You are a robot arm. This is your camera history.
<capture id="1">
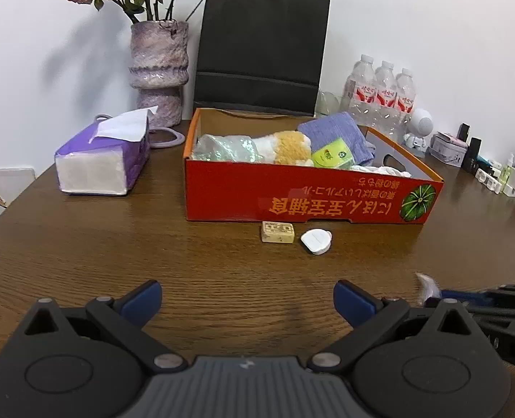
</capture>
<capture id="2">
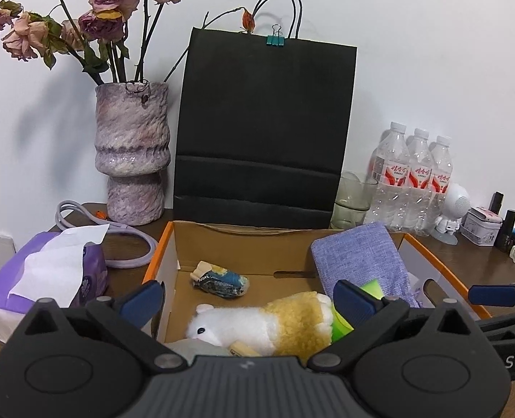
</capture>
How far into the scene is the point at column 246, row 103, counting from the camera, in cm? 36.8 centimeters
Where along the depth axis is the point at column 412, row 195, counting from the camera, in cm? 48.2 centimeters
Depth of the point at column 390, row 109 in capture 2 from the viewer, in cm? 47.1 centimeters
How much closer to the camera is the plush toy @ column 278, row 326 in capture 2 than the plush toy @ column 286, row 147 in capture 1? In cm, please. 13.0 centimeters
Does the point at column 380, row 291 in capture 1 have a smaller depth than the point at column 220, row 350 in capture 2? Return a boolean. False
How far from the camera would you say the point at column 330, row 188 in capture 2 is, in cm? 40.5 centimeters
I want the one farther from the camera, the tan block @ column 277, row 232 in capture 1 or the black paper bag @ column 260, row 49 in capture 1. The black paper bag
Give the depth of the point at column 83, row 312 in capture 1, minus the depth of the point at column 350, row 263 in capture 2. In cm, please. -20.7 centimeters
